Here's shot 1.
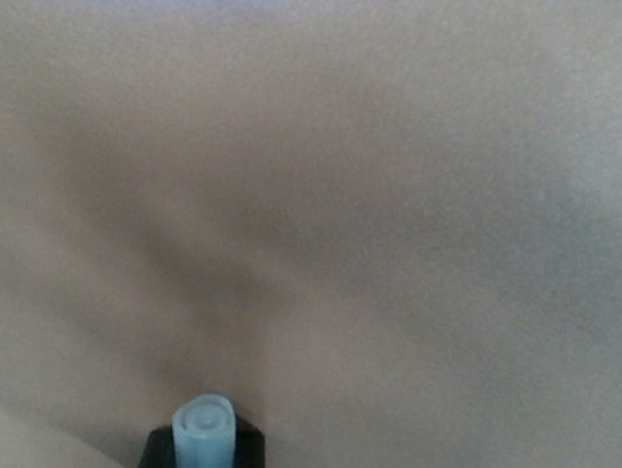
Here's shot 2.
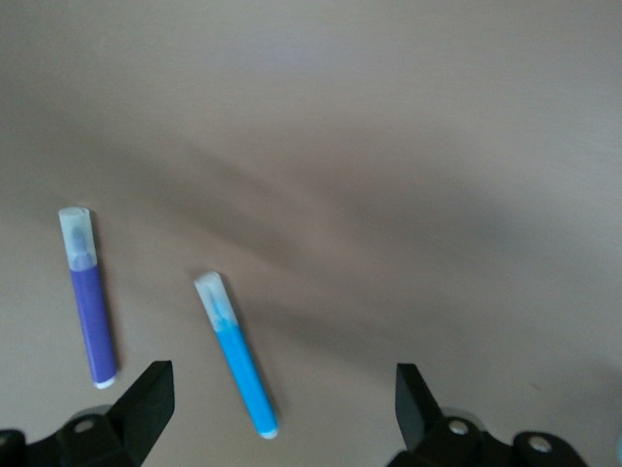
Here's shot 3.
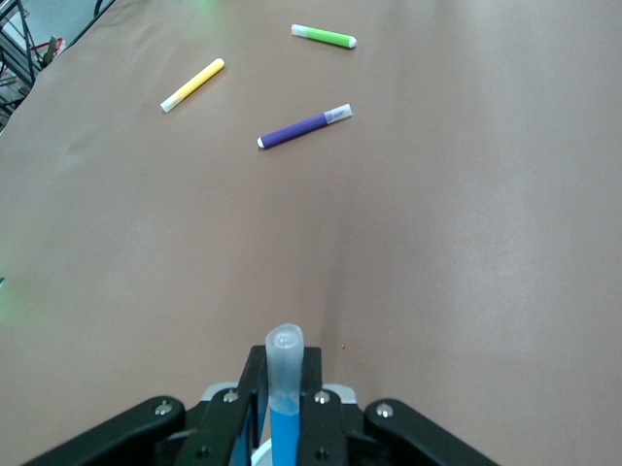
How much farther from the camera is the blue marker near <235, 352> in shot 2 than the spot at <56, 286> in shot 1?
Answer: 4 in
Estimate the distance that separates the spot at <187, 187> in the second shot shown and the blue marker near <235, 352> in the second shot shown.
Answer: 4 in
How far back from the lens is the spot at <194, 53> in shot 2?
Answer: 7 in
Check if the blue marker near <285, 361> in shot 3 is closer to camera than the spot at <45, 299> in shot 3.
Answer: yes
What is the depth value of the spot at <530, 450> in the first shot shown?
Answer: 6 in
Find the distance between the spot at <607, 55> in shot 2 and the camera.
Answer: 7 in
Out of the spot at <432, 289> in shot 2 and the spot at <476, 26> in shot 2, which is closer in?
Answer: the spot at <476, 26> in shot 2
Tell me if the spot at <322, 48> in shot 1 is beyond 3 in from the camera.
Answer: yes
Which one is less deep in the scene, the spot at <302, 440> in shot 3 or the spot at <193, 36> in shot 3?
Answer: the spot at <302, 440> in shot 3
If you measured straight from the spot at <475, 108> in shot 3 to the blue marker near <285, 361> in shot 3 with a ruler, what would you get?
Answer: 16 in
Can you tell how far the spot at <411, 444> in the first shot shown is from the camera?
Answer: 6 in
